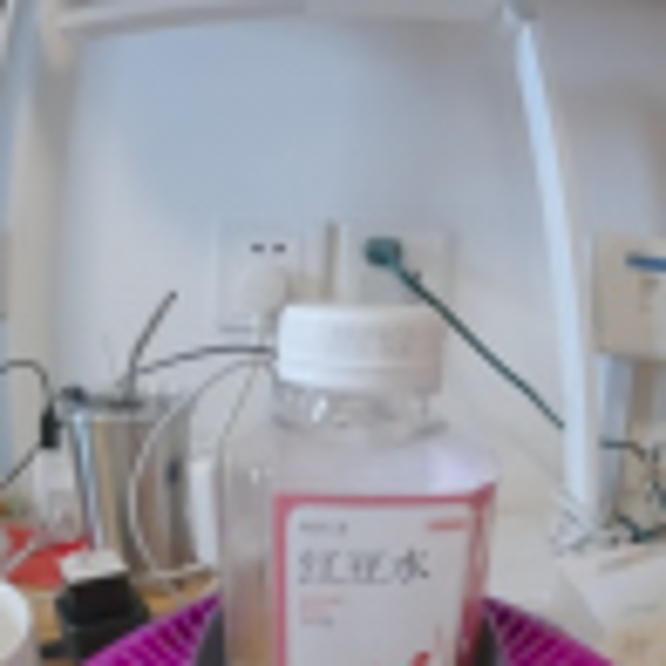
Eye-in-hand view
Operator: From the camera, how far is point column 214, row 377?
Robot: Approximately 44.8 cm
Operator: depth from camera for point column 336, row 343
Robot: Approximately 12.6 cm
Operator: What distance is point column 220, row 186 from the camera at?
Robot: Approximately 44.2 cm
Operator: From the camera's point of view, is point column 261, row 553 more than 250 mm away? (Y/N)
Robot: N
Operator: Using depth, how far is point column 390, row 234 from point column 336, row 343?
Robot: Approximately 31.5 cm
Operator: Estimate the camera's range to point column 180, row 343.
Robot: Approximately 45.5 cm
